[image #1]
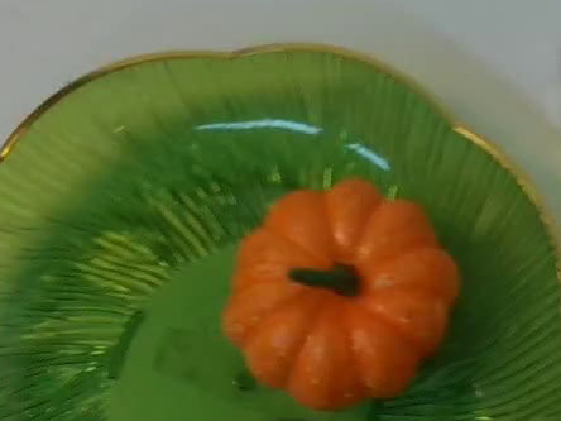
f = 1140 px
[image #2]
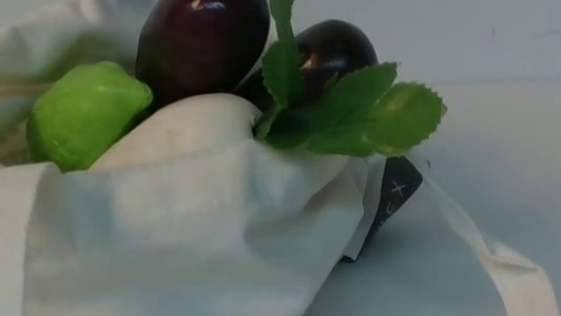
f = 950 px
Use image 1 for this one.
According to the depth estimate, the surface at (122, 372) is 42cm from the camera.
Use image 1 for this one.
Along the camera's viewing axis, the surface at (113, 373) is 42cm out.
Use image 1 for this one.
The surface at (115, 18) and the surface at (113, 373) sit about 14cm from each other.
